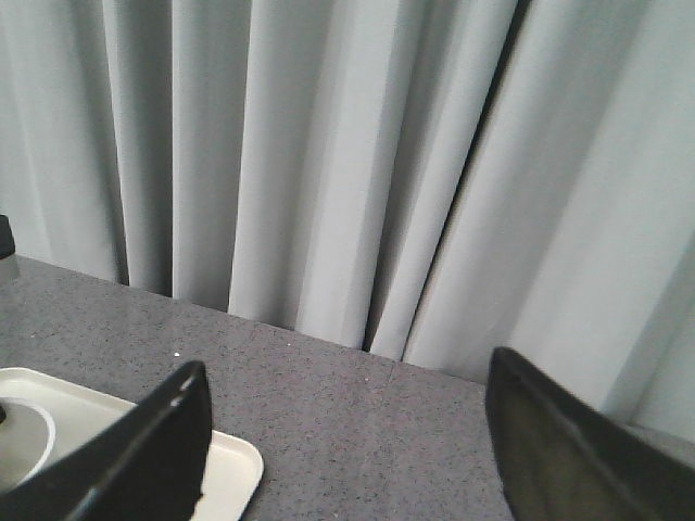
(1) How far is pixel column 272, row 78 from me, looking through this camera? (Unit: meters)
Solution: 0.567 meters
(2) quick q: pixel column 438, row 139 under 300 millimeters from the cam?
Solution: No
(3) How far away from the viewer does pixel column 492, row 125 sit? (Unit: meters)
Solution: 0.540 meters
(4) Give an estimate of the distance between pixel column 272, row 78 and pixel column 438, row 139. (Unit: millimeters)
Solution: 186 millimeters
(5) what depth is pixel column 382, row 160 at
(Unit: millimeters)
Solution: 573 millimeters
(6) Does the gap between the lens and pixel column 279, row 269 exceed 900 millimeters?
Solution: No
